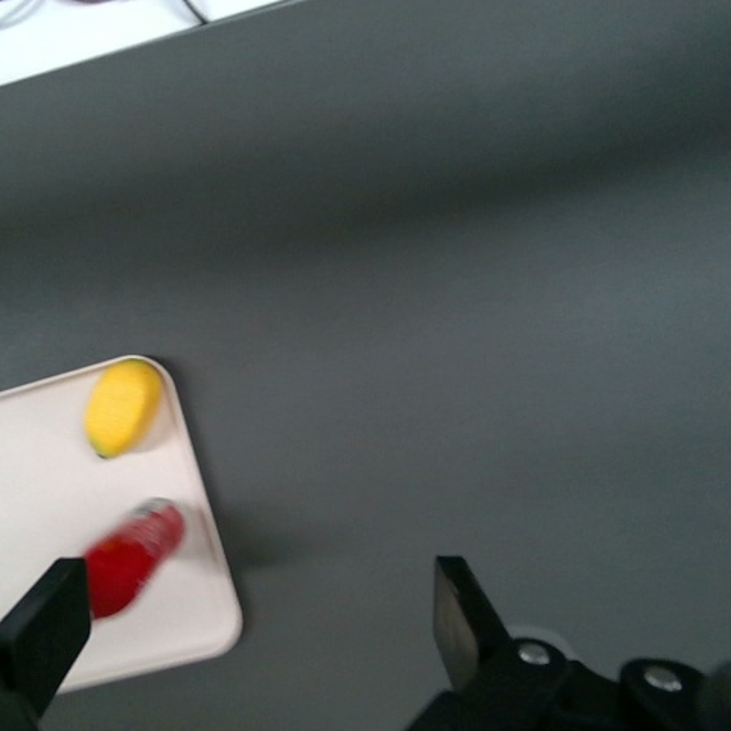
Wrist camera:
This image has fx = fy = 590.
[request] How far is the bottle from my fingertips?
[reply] 10.3 inches.
